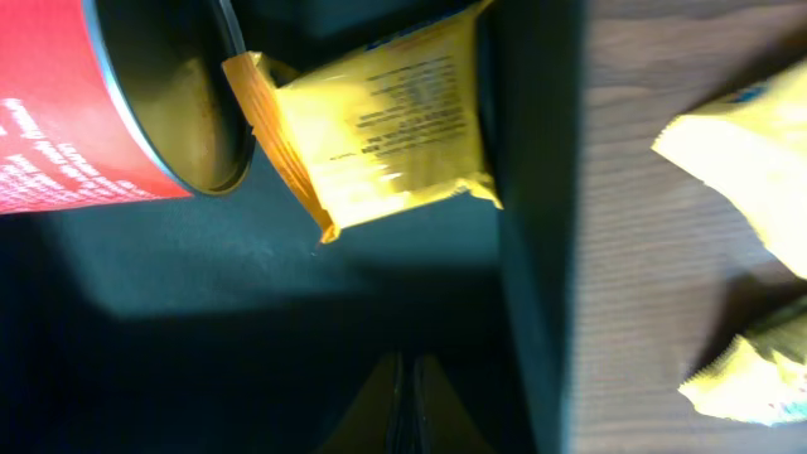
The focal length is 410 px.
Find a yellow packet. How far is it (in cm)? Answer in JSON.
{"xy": [368, 134], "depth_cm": 11.6}
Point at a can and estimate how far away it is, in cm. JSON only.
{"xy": [124, 128], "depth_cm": 7.8}
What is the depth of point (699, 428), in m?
0.20
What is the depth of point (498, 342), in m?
0.17
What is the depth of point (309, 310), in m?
0.17
